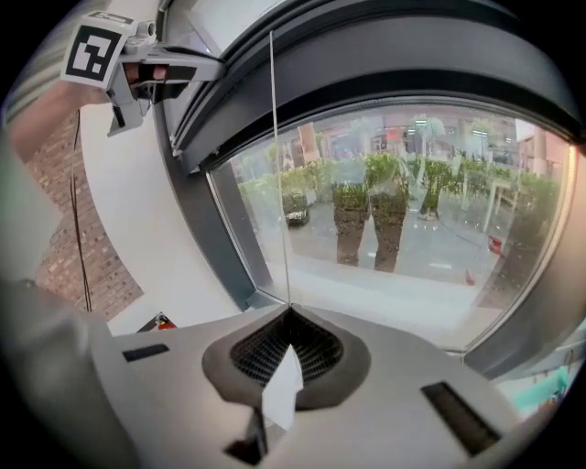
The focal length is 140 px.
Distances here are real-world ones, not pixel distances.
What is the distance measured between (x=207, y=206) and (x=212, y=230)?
85mm

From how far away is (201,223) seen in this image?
0.415 m

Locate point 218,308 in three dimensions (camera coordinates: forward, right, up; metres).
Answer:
(0.507, -0.315, -0.307)

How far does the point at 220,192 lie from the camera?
0.443 meters

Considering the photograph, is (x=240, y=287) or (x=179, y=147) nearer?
(x=179, y=147)

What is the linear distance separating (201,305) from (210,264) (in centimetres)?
17.6

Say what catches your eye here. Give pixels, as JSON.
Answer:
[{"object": "thin pull cord", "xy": [278, 165]}]

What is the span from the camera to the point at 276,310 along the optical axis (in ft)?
0.321

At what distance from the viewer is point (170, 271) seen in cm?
36.2

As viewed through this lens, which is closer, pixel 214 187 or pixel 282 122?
pixel 282 122

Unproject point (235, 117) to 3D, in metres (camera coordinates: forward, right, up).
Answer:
(0.159, -0.084, 0.175)

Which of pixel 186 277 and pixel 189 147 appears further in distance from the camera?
pixel 186 277

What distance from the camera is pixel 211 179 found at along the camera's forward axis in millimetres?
410

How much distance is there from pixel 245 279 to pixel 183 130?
0.563m

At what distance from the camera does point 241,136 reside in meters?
0.225

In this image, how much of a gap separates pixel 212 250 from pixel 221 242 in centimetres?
4.2

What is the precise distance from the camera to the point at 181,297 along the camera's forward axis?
39.0cm

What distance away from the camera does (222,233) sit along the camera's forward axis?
1.556ft
